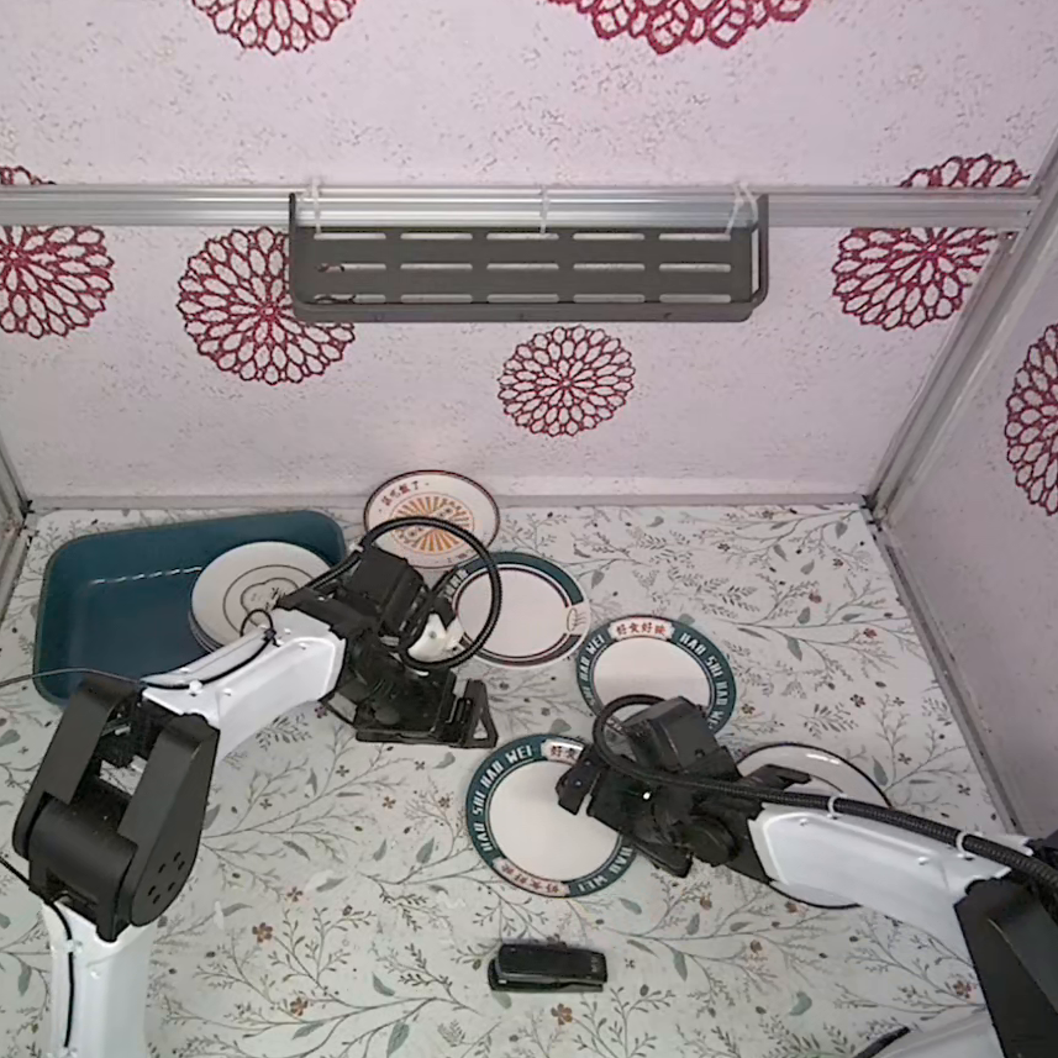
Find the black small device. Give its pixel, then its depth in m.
(515, 966), 0.818 m
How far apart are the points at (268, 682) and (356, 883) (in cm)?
37.2
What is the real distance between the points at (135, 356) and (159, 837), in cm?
75.0
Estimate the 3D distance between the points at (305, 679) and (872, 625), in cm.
77.6
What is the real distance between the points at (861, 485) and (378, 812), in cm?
83.7
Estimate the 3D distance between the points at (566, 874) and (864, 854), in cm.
37.8
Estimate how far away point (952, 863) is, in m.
0.509
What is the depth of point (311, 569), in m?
1.134
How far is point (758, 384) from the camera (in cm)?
116.5
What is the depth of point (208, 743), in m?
0.526
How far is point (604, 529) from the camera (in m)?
1.228
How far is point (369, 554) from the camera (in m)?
0.808
